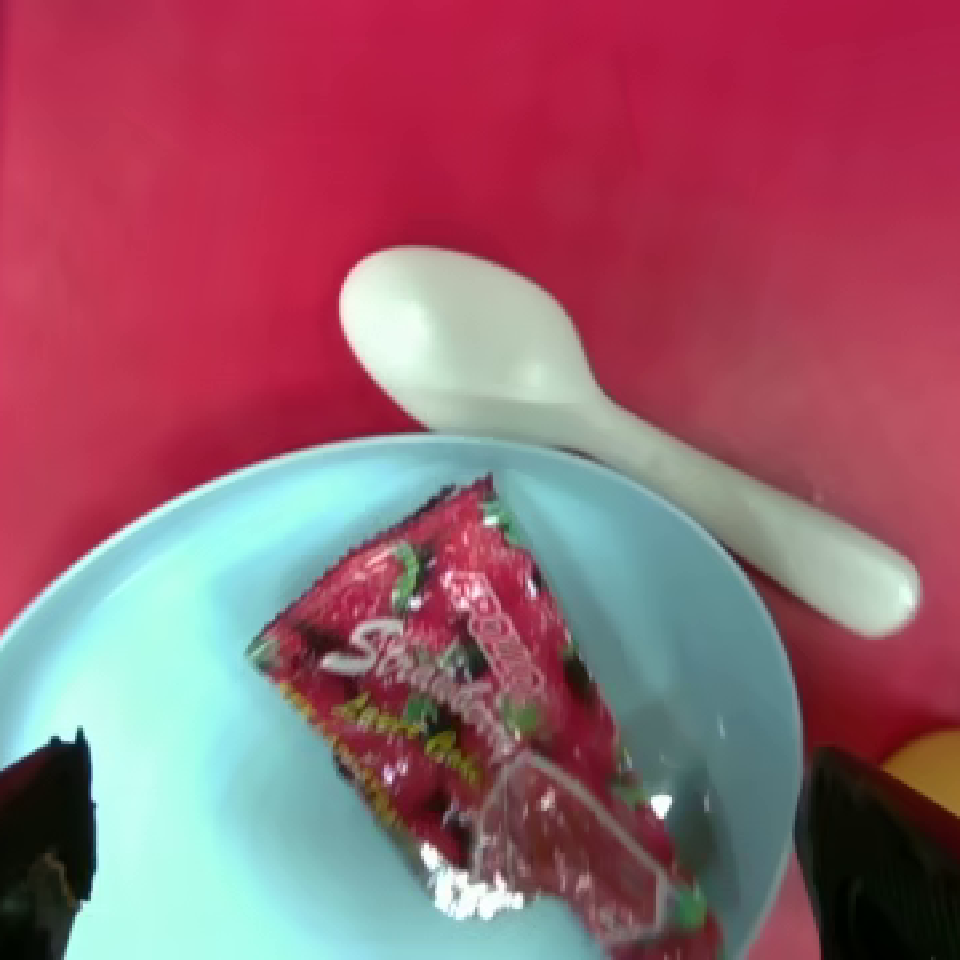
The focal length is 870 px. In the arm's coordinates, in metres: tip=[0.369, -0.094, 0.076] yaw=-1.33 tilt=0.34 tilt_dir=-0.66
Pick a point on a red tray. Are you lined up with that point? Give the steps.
Red tray: pixel (905, 225)
Spot straight below the gripper: (343, 568)
Error right in the image ≈ 0.129 m
Error up in the image ≈ 0.065 m
Image right, in the arm's axes = (cos(yaw), sin(yaw)) = (cos(-1.33), sin(-1.33)) = (0.238, -0.971)
Image up, in the arm's axes = (-sin(yaw), cos(yaw)) = (0.971, 0.238)
Move = error right · image right + error up · image up = 0.129 · (0.238, -0.971) + 0.065 · (0.971, 0.238) = (0.094, -0.110) m
Goal = tip + move = (0.369, -0.094) + (0.094, -0.110) = (0.463, -0.204) m
Distance to move = √(0.094² + (-0.110)²) = 0.145 m
Lined up (within 0.02 m)? 0.145 ≥ 0.02, so no
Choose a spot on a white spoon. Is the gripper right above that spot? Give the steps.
White spoon: pixel (460, 334)
Spot straight below the gripper: (343, 568)
Error right in the image ≈ 0.024 m
Error up in the image ≈ 0.043 m
Image right, in the arm's axes = (cos(yaw), sin(yaw)) = (cos(-1.33), sin(-1.33)) = (0.238, -0.971)
Image up, in the arm's axes = (-sin(yaw), cos(yaw)) = (0.971, 0.238)
Move = error right · image right + error up · image up = 0.024 · (0.238, -0.971) + 0.043 · (0.971, 0.238) = (0.047, -0.013) m
Goal = tip + move = (0.369, -0.094) + (0.047, -0.013) = (0.416, -0.107) m
Distance to move = √(0.047² + (-0.013)²) = 0.049 m
Lined up (within 0.02 m)? 0.049 ≥ 0.02, so no
